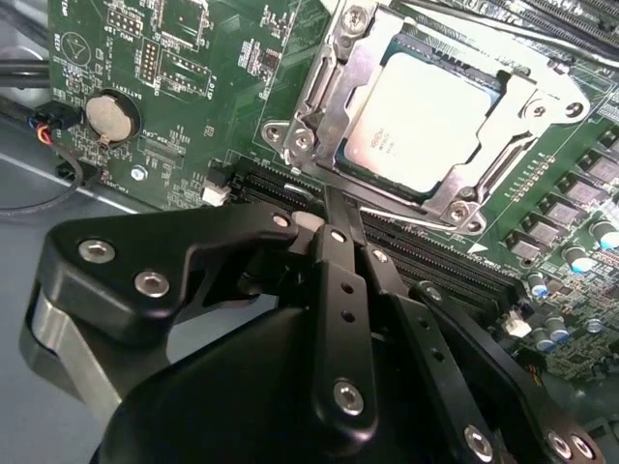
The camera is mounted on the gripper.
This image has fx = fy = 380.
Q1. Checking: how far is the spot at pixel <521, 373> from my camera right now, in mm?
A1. around 96 millimeters

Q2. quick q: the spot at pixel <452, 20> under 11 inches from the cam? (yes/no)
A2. yes

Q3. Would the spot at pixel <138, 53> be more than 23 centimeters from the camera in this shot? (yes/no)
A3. no

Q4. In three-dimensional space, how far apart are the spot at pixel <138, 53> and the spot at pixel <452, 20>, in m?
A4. around 0.116 meters

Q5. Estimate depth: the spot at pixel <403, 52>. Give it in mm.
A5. around 126 millimeters

